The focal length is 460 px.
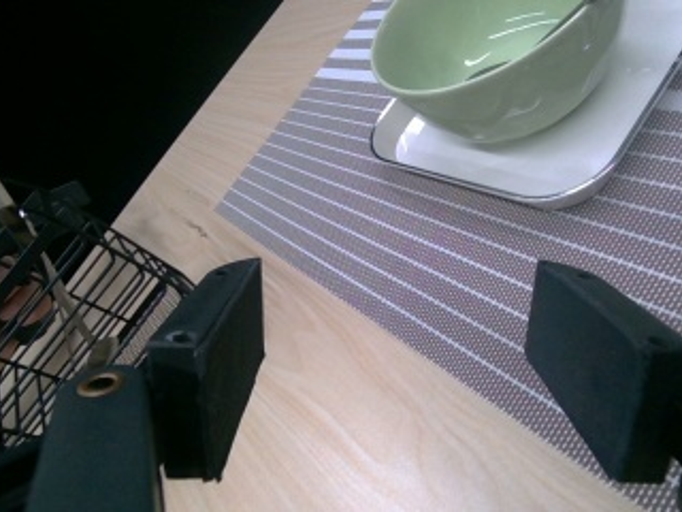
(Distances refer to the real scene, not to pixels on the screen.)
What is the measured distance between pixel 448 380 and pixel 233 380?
0.461ft

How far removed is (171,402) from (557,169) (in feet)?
0.68

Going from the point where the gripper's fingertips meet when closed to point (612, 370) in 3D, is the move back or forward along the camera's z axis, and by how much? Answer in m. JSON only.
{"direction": "back", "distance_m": 0.039}

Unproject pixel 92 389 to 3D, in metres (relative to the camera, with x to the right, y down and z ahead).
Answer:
(-0.036, 0.019, 0.068)

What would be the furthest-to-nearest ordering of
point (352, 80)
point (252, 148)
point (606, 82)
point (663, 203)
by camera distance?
1. point (252, 148)
2. point (352, 80)
3. point (606, 82)
4. point (663, 203)

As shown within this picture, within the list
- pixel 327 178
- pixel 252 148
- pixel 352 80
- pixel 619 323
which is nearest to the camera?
pixel 619 323

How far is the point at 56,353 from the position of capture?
44.4cm

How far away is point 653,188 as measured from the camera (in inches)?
7.47

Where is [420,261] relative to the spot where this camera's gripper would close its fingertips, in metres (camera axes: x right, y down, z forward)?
(0.031, -0.004, 0.133)

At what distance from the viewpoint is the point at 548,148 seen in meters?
0.23

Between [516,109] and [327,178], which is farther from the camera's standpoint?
[327,178]

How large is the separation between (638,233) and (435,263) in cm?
9.1

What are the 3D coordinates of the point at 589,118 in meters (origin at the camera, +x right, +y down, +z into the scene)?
(0.121, -0.067, 0.222)

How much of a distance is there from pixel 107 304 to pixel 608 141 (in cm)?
43.2

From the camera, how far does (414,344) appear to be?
8.73 inches

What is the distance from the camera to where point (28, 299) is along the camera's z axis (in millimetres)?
392

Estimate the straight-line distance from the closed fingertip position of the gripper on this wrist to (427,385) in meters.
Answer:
0.11

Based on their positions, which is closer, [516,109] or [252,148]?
[516,109]

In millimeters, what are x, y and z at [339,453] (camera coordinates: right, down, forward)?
(0, 93, 218)

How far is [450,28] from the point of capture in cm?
26.3

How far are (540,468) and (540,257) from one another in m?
0.09

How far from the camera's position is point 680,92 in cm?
20.3

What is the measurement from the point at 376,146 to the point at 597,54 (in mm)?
129

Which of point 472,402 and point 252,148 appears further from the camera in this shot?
point 252,148

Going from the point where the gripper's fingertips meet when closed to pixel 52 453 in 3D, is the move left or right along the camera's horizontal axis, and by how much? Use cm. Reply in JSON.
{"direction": "left", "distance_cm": 4.5}

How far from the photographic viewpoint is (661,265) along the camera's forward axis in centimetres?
17.4

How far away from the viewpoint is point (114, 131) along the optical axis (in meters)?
0.77
